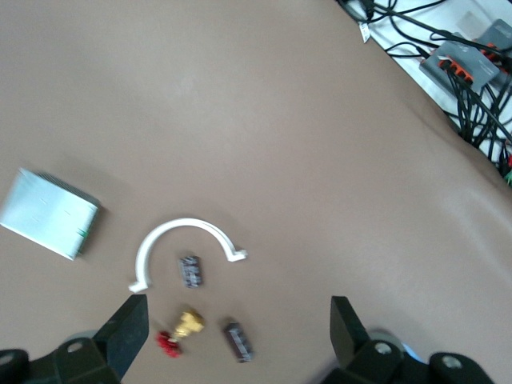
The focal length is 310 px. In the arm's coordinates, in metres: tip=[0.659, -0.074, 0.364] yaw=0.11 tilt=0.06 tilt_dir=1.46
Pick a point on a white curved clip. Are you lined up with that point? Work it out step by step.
White curved clip: pixel (234, 255)
Spot straight below the gripper: (250, 224)
Gap right in the picture ≈ -0.028 m
Gap up in the picture ≈ -0.048 m
Picture right, in the arm's axes = (cos(yaw), sin(yaw)) = (cos(0.11), sin(0.11)) = (0.994, 0.110)
Picture up, in the arm's axes = (-sin(yaw), cos(yaw)) = (-0.110, 0.994)
Move = gap right × picture right + gap up × picture up = -0.028 × (0.994, 0.110) + (-0.048) × (-0.110, 0.994) = (-0.023, -0.051) m
Target = tip + move = (0.659, -0.074) + (-0.023, -0.051) = (0.636, -0.125) m
Distance to move = √((-0.023)² + (-0.051)²) = 0.056 m
Lined up (within 0.02 m)? 0.056 ≥ 0.02, so no
